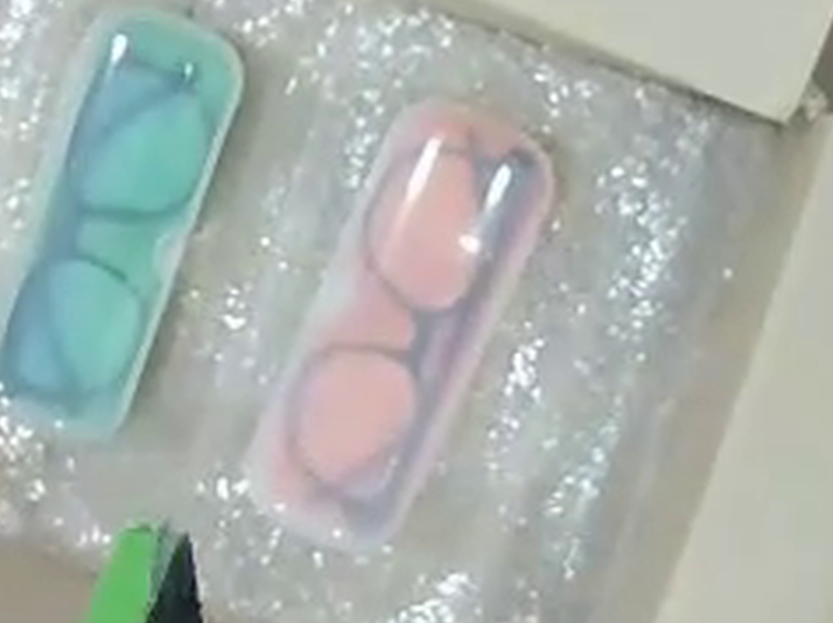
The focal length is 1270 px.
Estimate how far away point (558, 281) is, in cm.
45.6
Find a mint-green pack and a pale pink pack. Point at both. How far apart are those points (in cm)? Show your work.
Mint-green pack: at (113, 218), depth ≈ 46.1 cm
Pale pink pack: at (404, 309), depth ≈ 45.8 cm
Offset in the image plane ≈ 11.6 cm
Depth offset = 46.1 - 45.8 = 0.3 cm
Distance = √(offset in the image plane² + depth offset²) = √(11.6² + 0.3²) = 11.6 cm
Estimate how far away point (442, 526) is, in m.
0.46
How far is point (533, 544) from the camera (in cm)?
46.0
